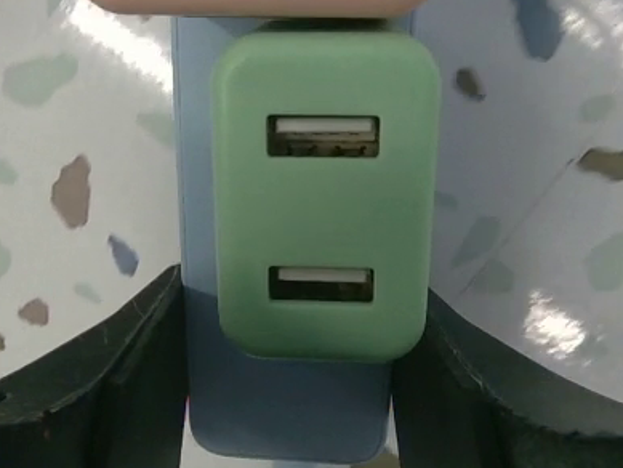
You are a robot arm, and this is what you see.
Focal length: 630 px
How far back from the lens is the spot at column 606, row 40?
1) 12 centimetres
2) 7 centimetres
1) 12 centimetres

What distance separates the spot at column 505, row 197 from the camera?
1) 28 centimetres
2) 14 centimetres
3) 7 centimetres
2) 14 centimetres

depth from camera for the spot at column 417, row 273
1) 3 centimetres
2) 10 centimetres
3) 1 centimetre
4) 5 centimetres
2) 10 centimetres

